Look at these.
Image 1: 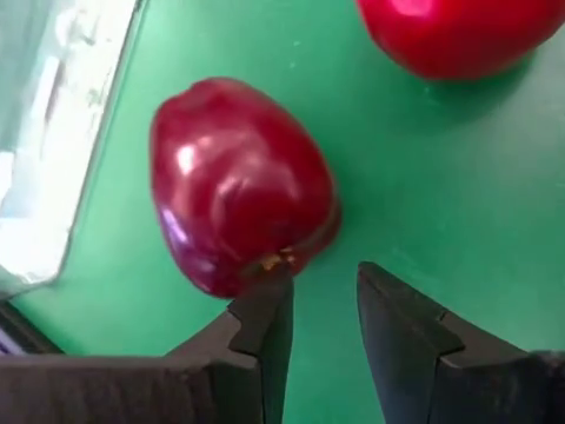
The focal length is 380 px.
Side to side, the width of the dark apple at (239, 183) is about 6 centimetres.
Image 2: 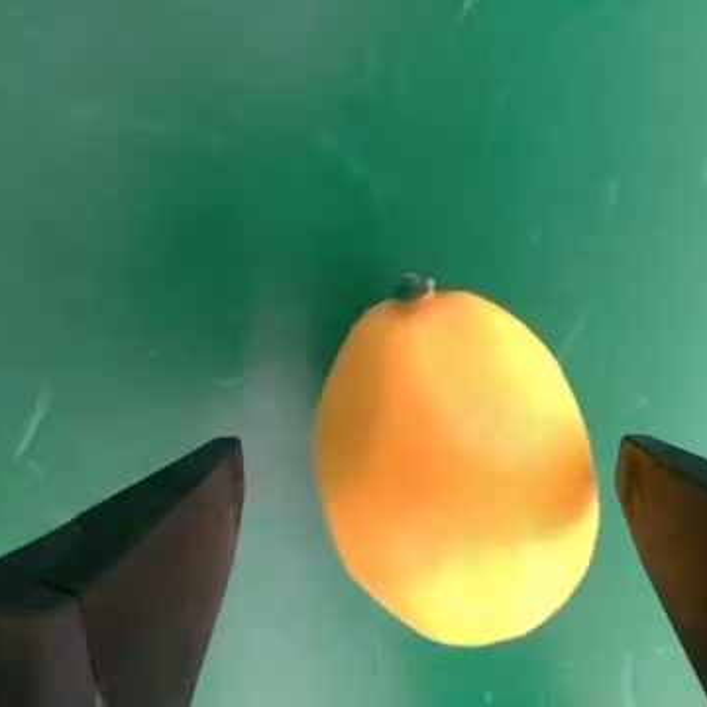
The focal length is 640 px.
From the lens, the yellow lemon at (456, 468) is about 10 centimetres away.
